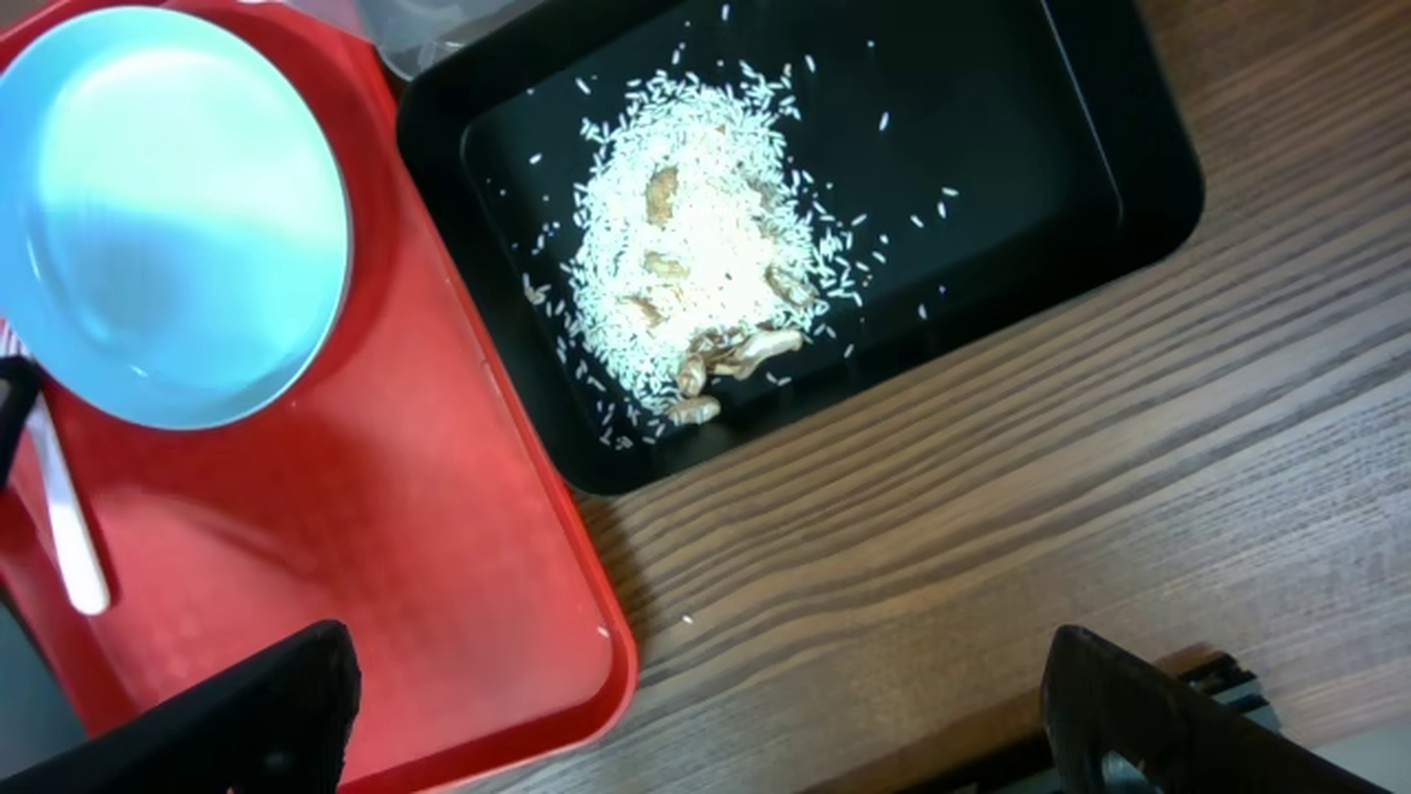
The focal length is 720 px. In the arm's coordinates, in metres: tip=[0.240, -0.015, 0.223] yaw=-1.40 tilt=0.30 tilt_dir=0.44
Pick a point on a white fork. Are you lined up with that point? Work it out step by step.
White fork: pixel (80, 572)
Where the gripper would land: (742, 401)
Offset right in the image ≈ -0.344 m
Offset up in the image ≈ -0.098 m
Image right, in the arm's axes = (cos(yaw), sin(yaw)) = (cos(-1.40), sin(-1.40)) = (0.170, -0.985)
Image up, in the arm's axes = (-sin(yaw), cos(yaw)) = (0.985, 0.170)
Move = offset right × image right + offset up × image up = -0.344 × (0.170, -0.985) + (-0.098) × (0.985, 0.170) = (-0.155, 0.322) m
Goal = tip + move = (0.240, -0.015) + (-0.155, 0.322) = (0.085, 0.307) m
Distance to move = √((-0.155)² + 0.322²) = 0.357 m
Lined up (within 0.02 m)? 0.357 ≥ 0.02, so no
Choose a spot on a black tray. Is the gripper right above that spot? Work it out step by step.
Black tray: pixel (1017, 84)
Where the gripper would land: (742, 401)
Offset right in the image ≈ 0.110 m
Offset up in the image ≈ 0.133 m
Image right, in the arm's axes = (cos(yaw), sin(yaw)) = (cos(-1.40), sin(-1.40)) = (0.170, -0.985)
Image up, in the arm's axes = (-sin(yaw), cos(yaw)) = (0.985, 0.170)
Move = offset right × image right + offset up × image up = 0.110 × (0.170, -0.985) + 0.133 × (0.985, 0.170) = (0.150, -0.086) m
Goal = tip + move = (0.240, -0.015) + (0.150, -0.086) = (0.390, -0.101) m
Distance to move = √(0.150² + (-0.086)²) = 0.173 m
Lined up (within 0.02 m)? 0.173 ≥ 0.02, so no
